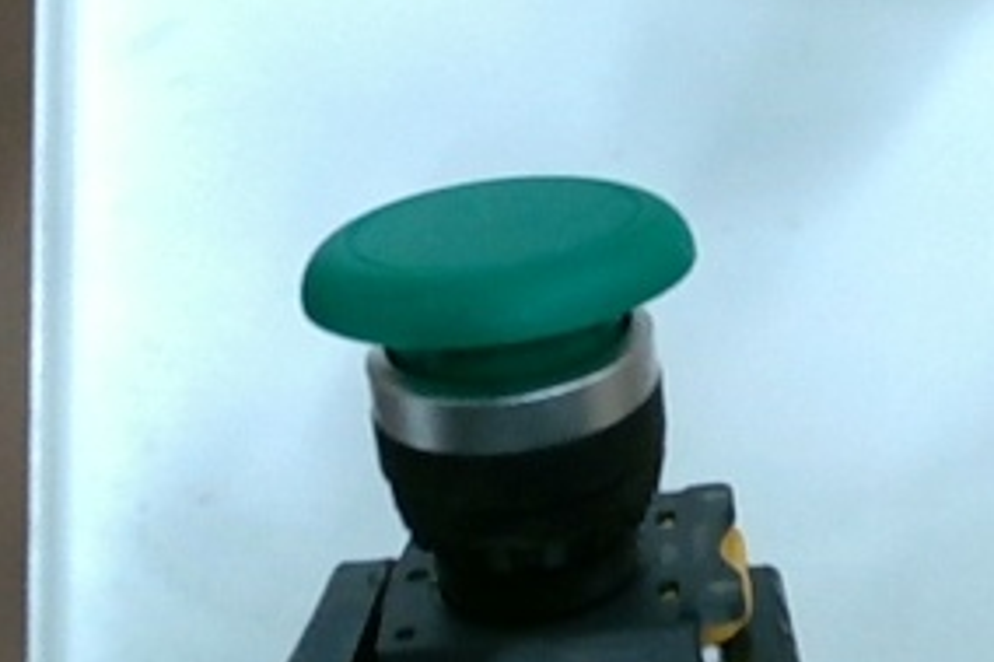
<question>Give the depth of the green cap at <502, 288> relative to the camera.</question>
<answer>It's 13.2 centimetres away.</answer>
